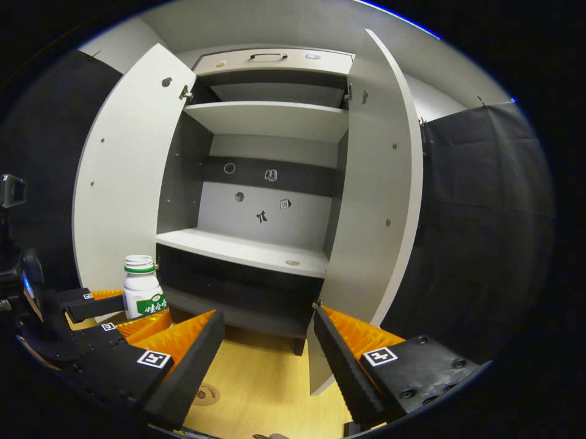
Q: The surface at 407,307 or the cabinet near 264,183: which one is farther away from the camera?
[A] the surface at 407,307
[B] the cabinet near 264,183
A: [A] the surface at 407,307
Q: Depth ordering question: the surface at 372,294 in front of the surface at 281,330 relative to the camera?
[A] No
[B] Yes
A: [B] Yes
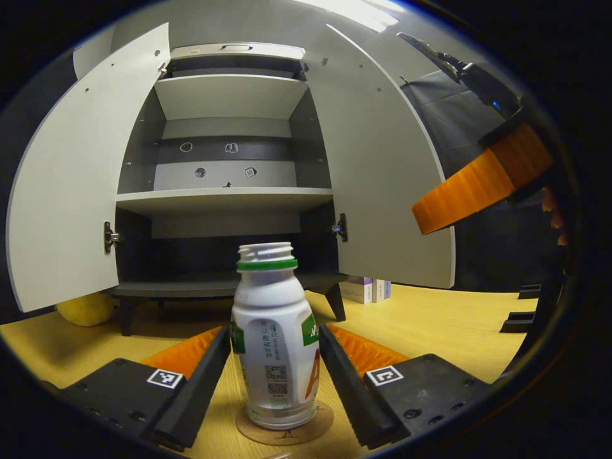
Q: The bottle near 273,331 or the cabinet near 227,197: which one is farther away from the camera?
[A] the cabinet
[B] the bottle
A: [A] the cabinet
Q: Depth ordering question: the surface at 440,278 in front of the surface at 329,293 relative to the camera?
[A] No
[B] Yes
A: [B] Yes
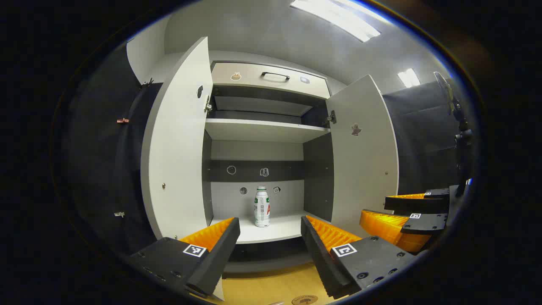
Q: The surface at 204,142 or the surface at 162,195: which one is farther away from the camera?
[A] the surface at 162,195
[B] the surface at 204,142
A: [B] the surface at 204,142
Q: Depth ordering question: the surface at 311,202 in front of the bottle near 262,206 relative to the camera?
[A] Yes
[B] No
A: [B] No
